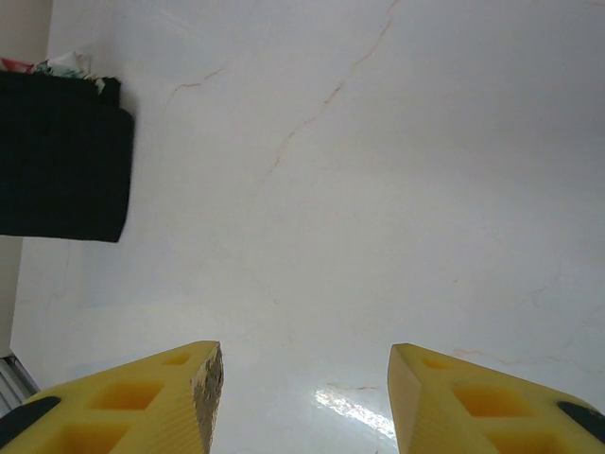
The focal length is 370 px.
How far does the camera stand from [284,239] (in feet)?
0.82

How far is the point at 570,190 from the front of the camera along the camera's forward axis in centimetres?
15.4

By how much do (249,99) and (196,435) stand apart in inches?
9.87

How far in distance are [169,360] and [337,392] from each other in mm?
163

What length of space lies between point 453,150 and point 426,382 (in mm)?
143

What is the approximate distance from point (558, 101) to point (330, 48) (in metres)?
0.14

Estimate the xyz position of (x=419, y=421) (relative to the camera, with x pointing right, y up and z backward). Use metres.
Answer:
(0.023, -0.037, -0.071)

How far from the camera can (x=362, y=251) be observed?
0.700 ft

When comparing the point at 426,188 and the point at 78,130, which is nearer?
the point at 426,188

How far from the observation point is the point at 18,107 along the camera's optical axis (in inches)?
13.07

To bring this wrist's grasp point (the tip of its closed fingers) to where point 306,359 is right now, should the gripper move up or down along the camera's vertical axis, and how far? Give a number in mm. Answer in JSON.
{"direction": "down", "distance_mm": 50}

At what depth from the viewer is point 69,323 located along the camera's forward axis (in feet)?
1.55

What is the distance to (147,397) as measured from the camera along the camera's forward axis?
0.236ft

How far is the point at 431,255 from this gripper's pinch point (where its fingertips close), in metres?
0.12

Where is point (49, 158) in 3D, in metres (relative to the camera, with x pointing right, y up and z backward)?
(-0.238, 0.065, -0.348)

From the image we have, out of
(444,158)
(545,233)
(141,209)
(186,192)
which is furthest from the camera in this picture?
(141,209)

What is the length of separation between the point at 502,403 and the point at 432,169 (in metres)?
0.14

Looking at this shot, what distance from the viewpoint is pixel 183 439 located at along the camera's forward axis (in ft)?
0.22

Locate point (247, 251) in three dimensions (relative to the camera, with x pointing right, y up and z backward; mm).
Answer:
(-39, -18, -273)

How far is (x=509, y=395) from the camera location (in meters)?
0.07

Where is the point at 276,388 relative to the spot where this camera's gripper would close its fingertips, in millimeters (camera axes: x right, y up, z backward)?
(-17, -74, -153)

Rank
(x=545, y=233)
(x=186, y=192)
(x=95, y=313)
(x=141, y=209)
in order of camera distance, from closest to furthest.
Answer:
(x=545, y=233), (x=186, y=192), (x=141, y=209), (x=95, y=313)

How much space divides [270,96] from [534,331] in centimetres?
21.5

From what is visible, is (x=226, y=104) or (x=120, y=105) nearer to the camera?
(x=226, y=104)

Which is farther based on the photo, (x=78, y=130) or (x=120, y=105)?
(x=120, y=105)

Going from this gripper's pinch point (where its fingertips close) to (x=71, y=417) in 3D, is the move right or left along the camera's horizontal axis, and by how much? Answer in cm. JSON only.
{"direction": "left", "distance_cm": 3.8}

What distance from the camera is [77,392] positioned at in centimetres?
6.6
